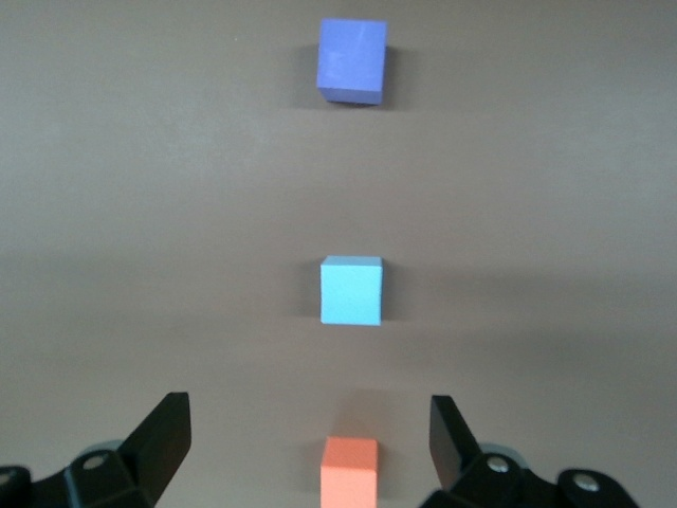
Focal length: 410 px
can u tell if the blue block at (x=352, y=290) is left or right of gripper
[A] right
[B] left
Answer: A
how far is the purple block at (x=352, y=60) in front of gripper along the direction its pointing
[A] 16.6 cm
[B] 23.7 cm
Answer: B
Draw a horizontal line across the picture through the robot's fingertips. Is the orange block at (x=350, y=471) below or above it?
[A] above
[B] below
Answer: B
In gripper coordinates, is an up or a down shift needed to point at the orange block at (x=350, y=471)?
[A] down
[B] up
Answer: A
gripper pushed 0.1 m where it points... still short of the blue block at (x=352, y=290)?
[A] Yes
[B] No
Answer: A
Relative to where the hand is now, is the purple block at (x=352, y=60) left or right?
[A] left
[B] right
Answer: B
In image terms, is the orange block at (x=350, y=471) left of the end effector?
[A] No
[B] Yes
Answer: A
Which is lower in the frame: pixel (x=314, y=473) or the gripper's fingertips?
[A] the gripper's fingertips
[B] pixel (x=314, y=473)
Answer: B
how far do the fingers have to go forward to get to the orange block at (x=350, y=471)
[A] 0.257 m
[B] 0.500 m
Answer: A
